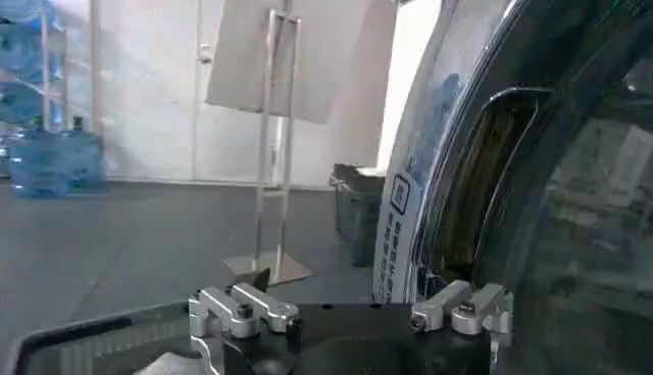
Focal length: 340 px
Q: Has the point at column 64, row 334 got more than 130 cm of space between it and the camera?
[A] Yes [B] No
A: B
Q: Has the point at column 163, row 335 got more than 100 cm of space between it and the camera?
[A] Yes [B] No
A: B
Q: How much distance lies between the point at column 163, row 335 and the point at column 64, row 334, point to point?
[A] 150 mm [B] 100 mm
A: A
